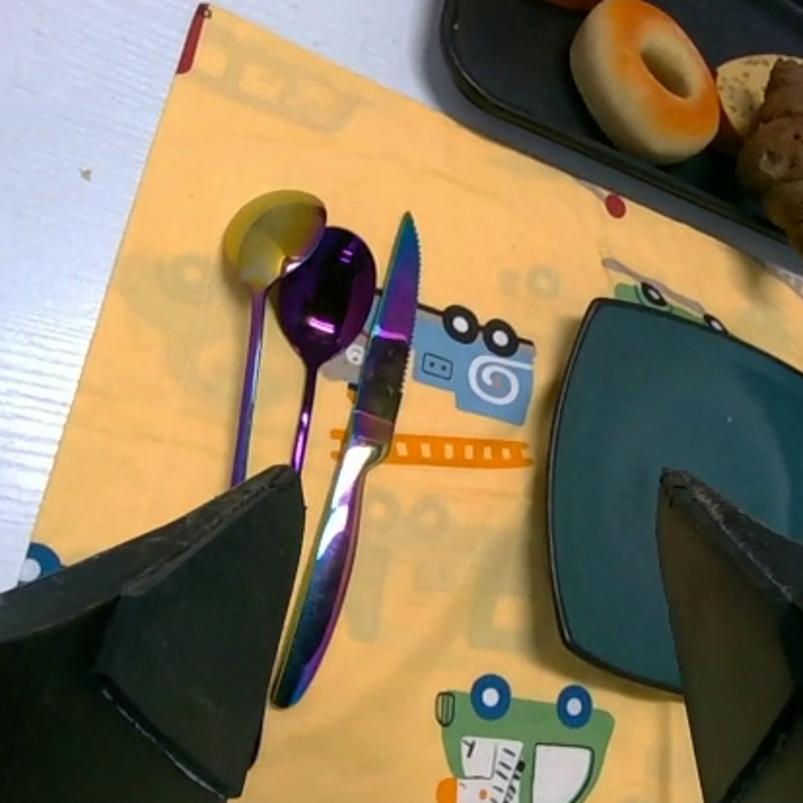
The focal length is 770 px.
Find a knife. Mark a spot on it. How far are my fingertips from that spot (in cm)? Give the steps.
Where the fingertips would meet: at (476, 486), depth ≈ 14.9 cm
Knife: at (378, 397), depth ≈ 32.6 cm
Forward = object depth − fingertip depth = 32.6 − 14.9 = 17.7 cm
Right of the fingertips ≈ -4.8 cm
Down from the fingertips ≈ -1.8 cm
Distance = √(forward² + right² + down²) = √(17.7² + (-4.8)² + (-1.8)²) = 18.4 cm
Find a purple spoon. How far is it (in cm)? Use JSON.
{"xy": [327, 296], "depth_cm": 31.0}
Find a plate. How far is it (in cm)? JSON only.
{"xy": [663, 391], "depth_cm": 38.7}
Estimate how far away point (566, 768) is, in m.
0.33
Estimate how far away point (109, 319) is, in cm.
28.3
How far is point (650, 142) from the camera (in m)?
0.42
